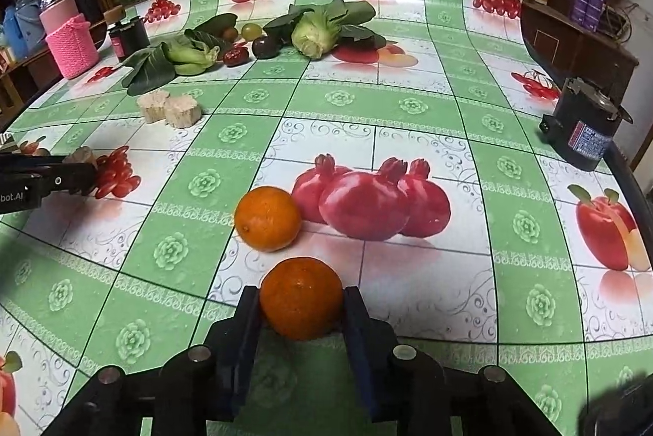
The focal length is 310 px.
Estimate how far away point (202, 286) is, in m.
0.140
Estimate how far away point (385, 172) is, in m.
0.176
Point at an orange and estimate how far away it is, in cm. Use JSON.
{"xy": [302, 297], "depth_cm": 10.4}
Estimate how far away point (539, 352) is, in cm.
10.0
